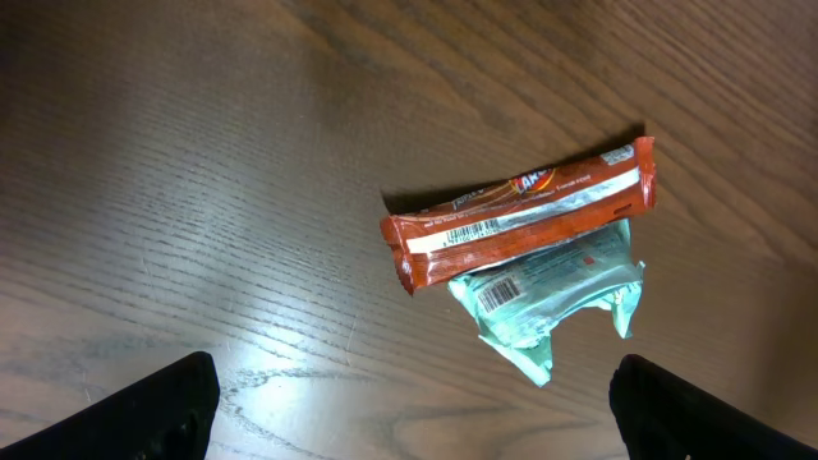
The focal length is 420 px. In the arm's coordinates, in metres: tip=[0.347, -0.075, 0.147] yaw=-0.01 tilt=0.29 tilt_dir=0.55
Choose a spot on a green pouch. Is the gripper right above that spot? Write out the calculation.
Green pouch: pixel (550, 302)
Spot straight below the gripper: (343, 210)
Offset right in the picture ~ 0.111 m
Offset up in the picture ~ -0.049 m
Picture right, in the arm's axes = (cos(yaw), sin(yaw)) = (cos(-0.01), sin(-0.01)) = (1.000, -0.010)
Picture up, in the arm's axes = (-sin(yaw), cos(yaw)) = (0.010, 1.000)
Move = offset right * picture right + offset up * picture up = 0.111 * (1.000, -0.010) + (-0.049) * (0.010, 1.000) = (0.111, -0.050) m
New position = tip + move = (0.347, -0.075) + (0.111, -0.050) = (0.458, -0.125) m
Length of the move = sqrt(0.111**2 + (-0.050)**2) = 0.122 m
Lined up (within 0.02 m)? 0.122 >= 0.02, so no
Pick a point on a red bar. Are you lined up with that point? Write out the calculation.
Red bar: pixel (525, 210)
Spot straight below the gripper: (343, 210)
Offset right in the picture ~ 0.104 m
Offset up in the picture ~ 0.000 m
Picture right, in the arm's axes = (cos(yaw), sin(yaw)) = (cos(-0.01), sin(-0.01)) = (1.000, -0.010)
Picture up, in the arm's axes = (-sin(yaw), cos(yaw)) = (0.010, 1.000)
Move = offset right * picture right + offset up * picture up = 0.104 * (1.000, -0.010) + 0.000 * (0.010, 1.000) = (0.104, -0.001) m
New position = tip + move = (0.347, -0.075) + (0.104, -0.001) = (0.451, -0.076) m
Length of the move = sqrt(0.104**2 + (-0.001)**2) = 0.104 m
Lined up (within 0.02 m)? 0.104 >= 0.02, so no
